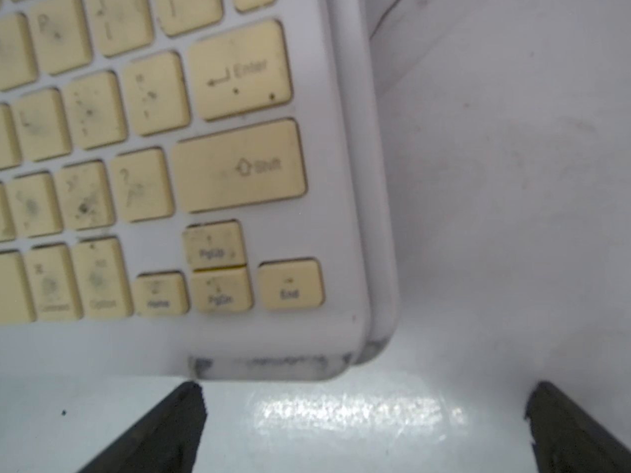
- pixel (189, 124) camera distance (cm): 8
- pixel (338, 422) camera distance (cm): 12
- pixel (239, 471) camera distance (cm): 14
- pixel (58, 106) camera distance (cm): 10
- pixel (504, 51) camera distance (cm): 8
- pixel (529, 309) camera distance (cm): 9
